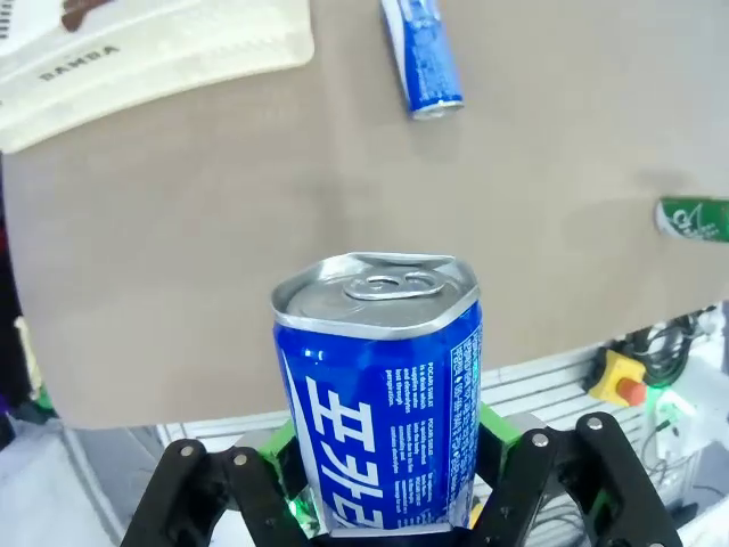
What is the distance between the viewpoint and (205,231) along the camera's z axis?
384 millimetres

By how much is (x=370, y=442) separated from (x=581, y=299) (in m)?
0.426

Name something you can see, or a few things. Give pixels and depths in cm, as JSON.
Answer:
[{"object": "can", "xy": [382, 399], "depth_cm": 8.5}]

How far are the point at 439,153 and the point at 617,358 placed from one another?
0.433m

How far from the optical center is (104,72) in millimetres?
340

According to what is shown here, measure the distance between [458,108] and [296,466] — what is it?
1.197 ft

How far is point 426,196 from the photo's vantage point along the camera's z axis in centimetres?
40.0

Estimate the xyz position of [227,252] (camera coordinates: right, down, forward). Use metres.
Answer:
(-0.136, -0.027, 0.390)

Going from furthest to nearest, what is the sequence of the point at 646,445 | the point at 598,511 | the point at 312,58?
the point at 646,445, the point at 312,58, the point at 598,511

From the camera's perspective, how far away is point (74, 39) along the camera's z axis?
32.8 centimetres

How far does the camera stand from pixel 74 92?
0.339 meters

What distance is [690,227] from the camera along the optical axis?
368 mm

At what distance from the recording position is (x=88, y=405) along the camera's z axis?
40.0 centimetres

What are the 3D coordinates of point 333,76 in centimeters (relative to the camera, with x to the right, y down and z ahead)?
(-3.2, -20.0, 37.2)

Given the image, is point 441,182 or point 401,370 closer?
point 401,370

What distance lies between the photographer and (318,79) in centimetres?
37.1

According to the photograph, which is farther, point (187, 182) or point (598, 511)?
point (187, 182)

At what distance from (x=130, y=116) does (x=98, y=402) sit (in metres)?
0.325
